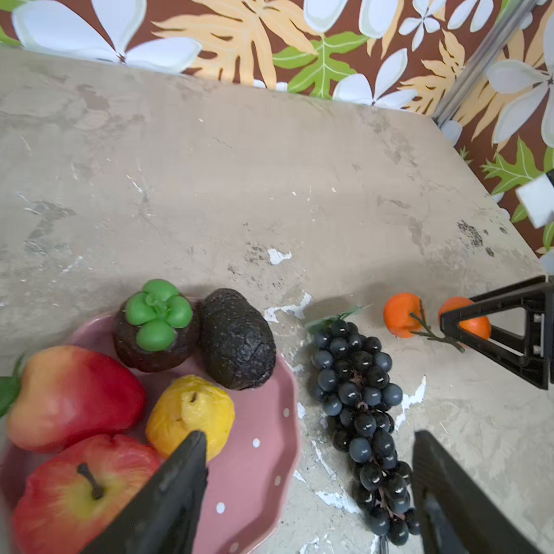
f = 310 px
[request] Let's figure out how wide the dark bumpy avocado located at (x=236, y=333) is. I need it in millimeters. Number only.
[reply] 53
